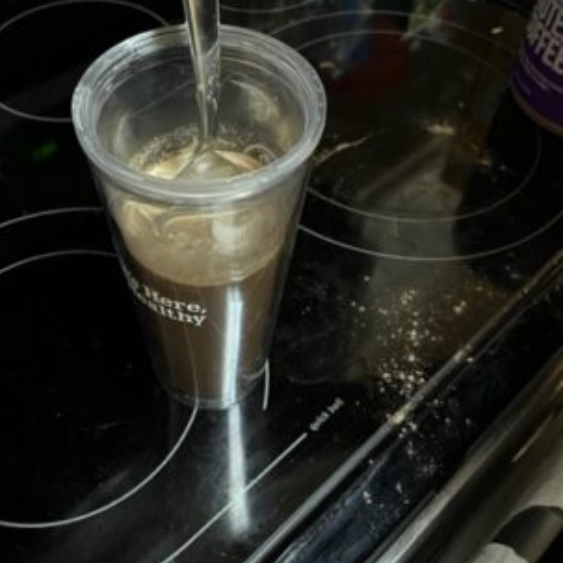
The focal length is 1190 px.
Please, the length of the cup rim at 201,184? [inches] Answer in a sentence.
Physically, the cup rim at 201,184 is about 3.7 in in length.
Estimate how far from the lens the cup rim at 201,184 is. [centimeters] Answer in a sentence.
The depth of the cup rim at 201,184 is 41.0 cm.
